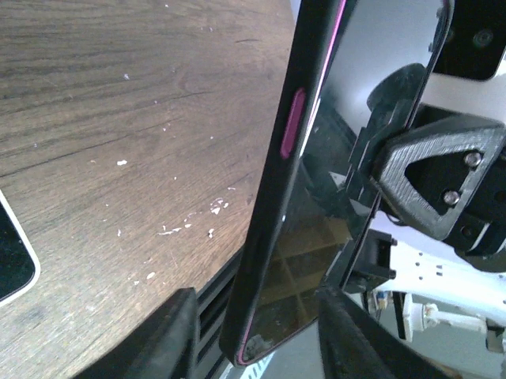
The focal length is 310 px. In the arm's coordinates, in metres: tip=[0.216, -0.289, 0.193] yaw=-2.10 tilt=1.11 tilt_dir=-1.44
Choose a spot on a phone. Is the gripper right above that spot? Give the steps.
Phone: at (292, 237)
Going straight down, the gripper lands at: (19, 274)
Error right in the image ≈ 0.009 m
Error up in the image ≈ 0.020 m
Image right, in the arm's axes = (cos(yaw), sin(yaw)) = (cos(-2.10), sin(-2.10)) = (-0.505, -0.863)
Image up, in the arm's axes = (-sin(yaw), cos(yaw)) = (0.863, -0.505)
Move = error right * image right + error up * image up = 0.009 * (-0.505, -0.863) + 0.020 * (0.863, -0.505) = (0.013, -0.018) m
New position = tip + move = (0.216, -0.289) + (0.013, -0.018) = (0.229, -0.307) m
Distance to move = sqrt(0.013^2 + (-0.018)^2) = 0.022 m
Lined up (within 0.02 m)? 0.022 >= 0.02, so no
